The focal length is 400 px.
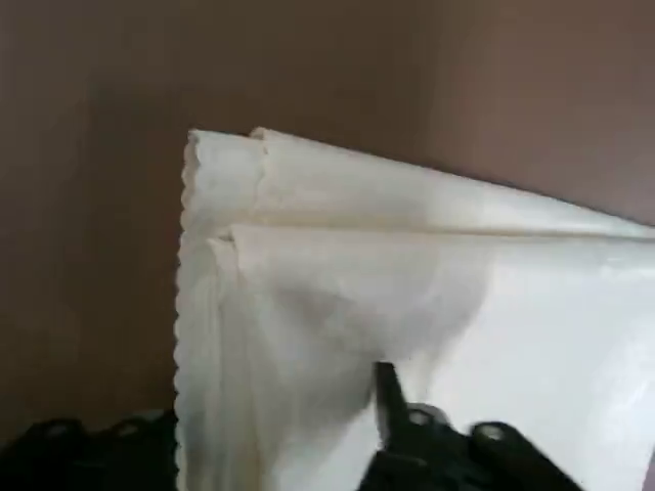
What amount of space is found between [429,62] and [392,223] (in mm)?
66

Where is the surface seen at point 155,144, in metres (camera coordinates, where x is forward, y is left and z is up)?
(0.116, 0.051, 0.031)

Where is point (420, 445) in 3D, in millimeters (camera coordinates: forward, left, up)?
(93, -21, -46)

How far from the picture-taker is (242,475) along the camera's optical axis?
127 mm

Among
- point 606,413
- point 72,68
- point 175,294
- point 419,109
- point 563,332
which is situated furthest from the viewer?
point 606,413

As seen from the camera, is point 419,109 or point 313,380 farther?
point 419,109

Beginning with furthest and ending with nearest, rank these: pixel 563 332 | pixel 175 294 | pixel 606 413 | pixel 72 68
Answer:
pixel 606 413 > pixel 563 332 > pixel 175 294 > pixel 72 68

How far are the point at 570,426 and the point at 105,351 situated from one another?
0.209 meters

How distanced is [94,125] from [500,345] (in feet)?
0.550

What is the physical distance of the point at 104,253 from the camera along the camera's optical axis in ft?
0.380

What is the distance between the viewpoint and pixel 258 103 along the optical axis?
0.419ft

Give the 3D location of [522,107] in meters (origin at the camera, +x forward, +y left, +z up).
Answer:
(0.183, -0.090, 0.067)

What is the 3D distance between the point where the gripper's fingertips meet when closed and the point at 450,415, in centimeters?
6.2

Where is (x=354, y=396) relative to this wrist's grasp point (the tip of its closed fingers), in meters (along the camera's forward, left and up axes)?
(-0.014, -0.017, -0.001)

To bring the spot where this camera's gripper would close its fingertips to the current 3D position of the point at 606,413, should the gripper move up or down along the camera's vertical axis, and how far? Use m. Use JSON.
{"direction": "down", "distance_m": 0.034}

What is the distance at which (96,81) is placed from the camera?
10.6 centimetres

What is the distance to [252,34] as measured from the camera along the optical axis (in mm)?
122

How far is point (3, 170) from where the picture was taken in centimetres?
10.1

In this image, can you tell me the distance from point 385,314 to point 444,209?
0.157 ft

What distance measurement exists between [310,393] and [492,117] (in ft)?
0.459

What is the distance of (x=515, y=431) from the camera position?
0.099 metres

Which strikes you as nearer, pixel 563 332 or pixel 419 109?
pixel 419 109

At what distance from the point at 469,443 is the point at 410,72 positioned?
12.8 centimetres

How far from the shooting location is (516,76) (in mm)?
177

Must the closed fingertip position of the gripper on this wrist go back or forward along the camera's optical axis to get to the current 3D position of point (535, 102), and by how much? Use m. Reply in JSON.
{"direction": "forward", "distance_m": 0.030}

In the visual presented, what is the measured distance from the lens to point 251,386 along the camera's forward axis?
0.419 feet

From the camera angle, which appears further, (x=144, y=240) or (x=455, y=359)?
(x=455, y=359)
